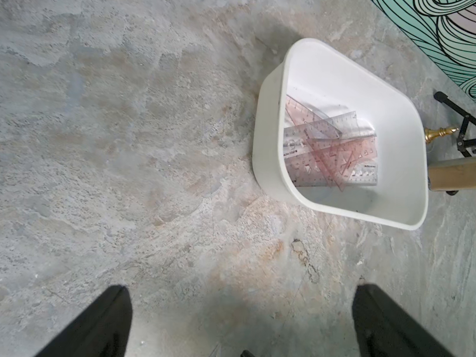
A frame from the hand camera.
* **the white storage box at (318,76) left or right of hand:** right
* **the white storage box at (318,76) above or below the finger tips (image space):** above
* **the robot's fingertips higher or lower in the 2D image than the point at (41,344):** higher
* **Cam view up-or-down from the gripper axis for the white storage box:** up
